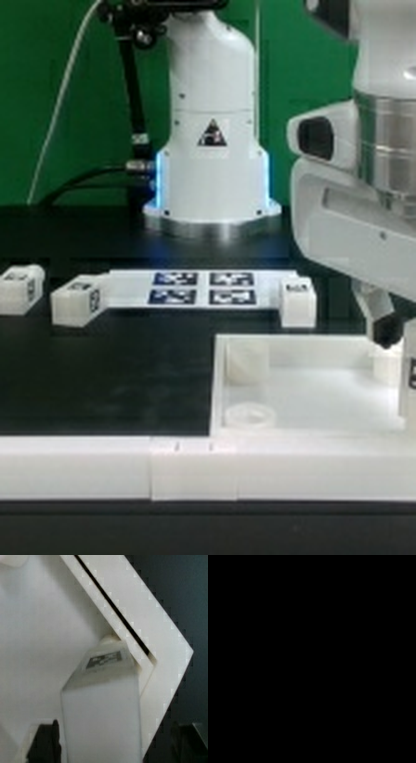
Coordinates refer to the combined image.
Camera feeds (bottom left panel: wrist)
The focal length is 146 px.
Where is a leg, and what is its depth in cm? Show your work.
Location: (104, 694)
Edge pixels: (62, 703), (138, 699)
Size in the image = √((138 - 62)² + (703 - 699)²) = 76 px
True size ≈ 3.0 cm
Distance = focal length × true size / size in the image = 146 × 3.0 / 76 = 5.8 cm
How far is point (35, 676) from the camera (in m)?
0.15
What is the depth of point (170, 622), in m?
0.11
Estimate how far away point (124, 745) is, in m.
0.06
